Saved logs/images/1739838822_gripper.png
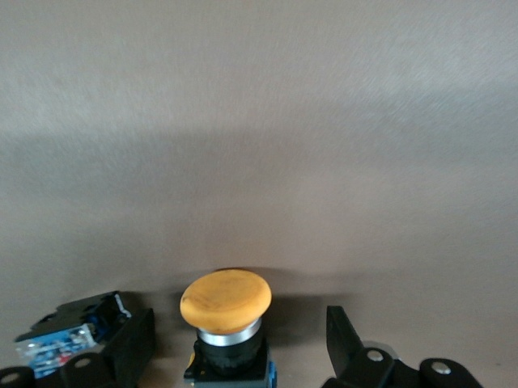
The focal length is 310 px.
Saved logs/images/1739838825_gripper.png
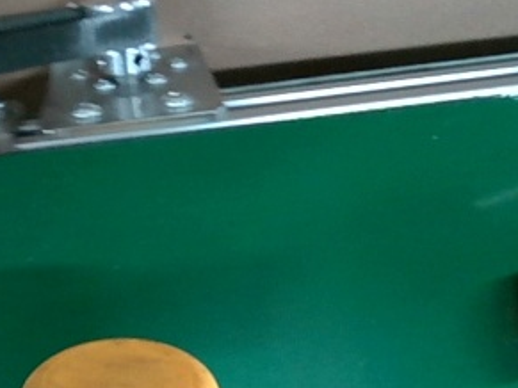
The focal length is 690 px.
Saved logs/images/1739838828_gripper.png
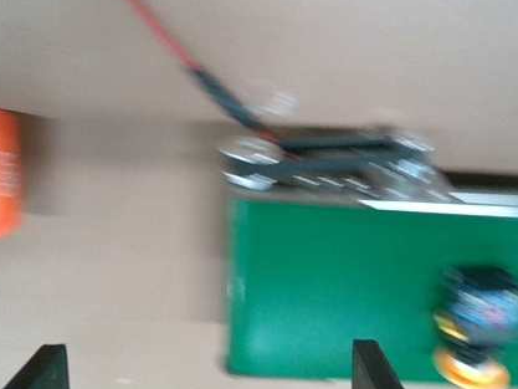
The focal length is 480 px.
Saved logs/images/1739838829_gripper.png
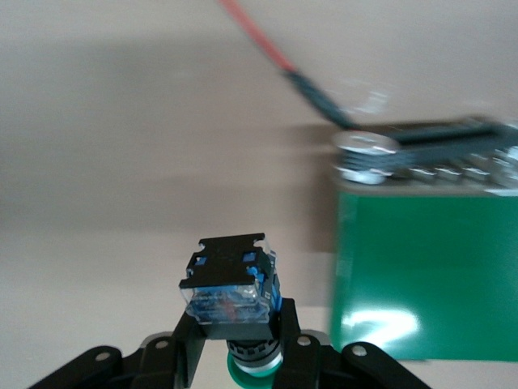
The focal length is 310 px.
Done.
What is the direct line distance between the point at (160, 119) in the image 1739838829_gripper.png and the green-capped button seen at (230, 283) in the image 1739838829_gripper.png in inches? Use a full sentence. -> Between the point at (160, 119) in the image 1739838829_gripper.png and the green-capped button seen at (230, 283) in the image 1739838829_gripper.png, the distance is 6.1 inches.
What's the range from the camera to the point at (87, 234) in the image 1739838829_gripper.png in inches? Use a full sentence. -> Seen from the camera, the point at (87, 234) in the image 1739838829_gripper.png lies at a depth of 11.1 inches.
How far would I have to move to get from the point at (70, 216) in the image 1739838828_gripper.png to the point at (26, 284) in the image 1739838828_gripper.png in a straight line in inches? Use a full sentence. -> From the point at (70, 216) in the image 1739838828_gripper.png to the point at (26, 284) in the image 1739838828_gripper.png it is 3.2 inches.
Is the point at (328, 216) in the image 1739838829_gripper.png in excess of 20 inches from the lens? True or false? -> False
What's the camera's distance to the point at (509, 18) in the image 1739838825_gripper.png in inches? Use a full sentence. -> The z-distance from the camera to the point at (509, 18) in the image 1739838825_gripper.png is 10.1 inches.
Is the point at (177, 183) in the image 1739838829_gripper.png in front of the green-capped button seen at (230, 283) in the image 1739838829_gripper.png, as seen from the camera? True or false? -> False
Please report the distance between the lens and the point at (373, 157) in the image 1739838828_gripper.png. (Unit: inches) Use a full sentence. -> The point at (373, 157) in the image 1739838828_gripper.png appears at a camera distance of 11.3 inches.
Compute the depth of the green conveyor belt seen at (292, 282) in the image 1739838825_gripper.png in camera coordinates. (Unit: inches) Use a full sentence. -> As far as I can tell, the green conveyor belt seen at (292, 282) in the image 1739838825_gripper.png is 8.0 inches from the camera.
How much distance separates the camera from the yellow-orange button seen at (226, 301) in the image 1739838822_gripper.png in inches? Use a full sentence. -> Looking through the camera, the yellow-orange button seen at (226, 301) in the image 1739838822_gripper.png is about 5.1 inches away.
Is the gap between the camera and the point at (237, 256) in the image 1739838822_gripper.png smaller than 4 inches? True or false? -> False
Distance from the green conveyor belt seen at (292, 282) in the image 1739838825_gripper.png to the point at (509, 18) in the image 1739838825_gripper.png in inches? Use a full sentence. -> The distance separating the point at (509, 18) in the image 1739838825_gripper.png and the green conveyor belt seen at (292, 282) in the image 1739838825_gripper.png is roughly 5.0 inches.
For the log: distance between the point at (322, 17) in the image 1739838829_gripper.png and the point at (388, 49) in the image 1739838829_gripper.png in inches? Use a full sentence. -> The 3D distance between the point at (322, 17) in the image 1739838829_gripper.png and the point at (388, 49) in the image 1739838829_gripper.png comes to 1.8 inches.
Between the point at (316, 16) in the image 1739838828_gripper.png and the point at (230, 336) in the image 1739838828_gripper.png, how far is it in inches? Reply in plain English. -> Straight-line distance, the point at (230, 336) in the image 1739838828_gripper.png to the point at (316, 16) in the image 1739838828_gripper.png: 8.6 inches.
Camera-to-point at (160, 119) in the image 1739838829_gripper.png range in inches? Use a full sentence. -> Looking through the camera, the point at (160, 119) in the image 1739838829_gripper.png is about 8.9 inches away.
